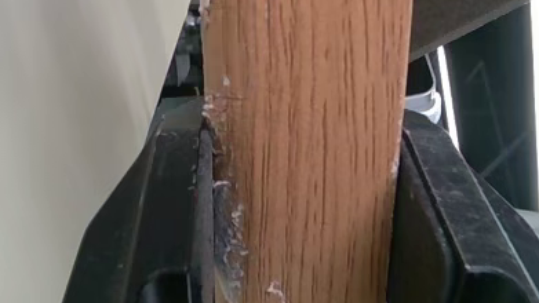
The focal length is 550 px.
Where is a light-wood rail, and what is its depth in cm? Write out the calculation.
Location: (312, 73)
Edges: (206, 78), (405, 78)
Size in the image = 405 - 206 = 199 px
Actual size ≈ 2.7 cm
Distance = focal length × actual size / size in the image = 550 × 2.7 / 199 = 7.5 cm
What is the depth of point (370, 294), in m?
0.081
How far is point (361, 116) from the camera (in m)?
0.072
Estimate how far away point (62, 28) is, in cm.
26.0
